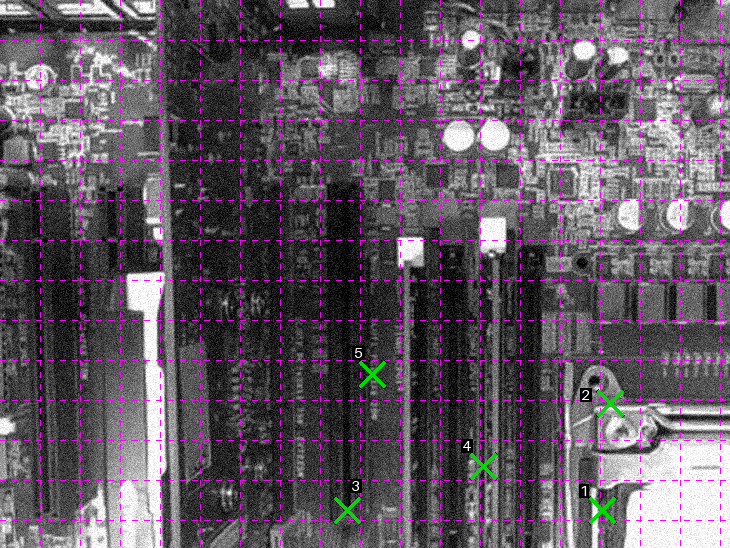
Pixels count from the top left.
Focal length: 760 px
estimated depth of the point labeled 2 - 196 millimetres
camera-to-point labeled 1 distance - 192 millimetres
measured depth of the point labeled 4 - 198 millimetres
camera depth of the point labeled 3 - 203 millimetres
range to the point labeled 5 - 206 millimetres
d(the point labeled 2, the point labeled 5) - 65 millimetres
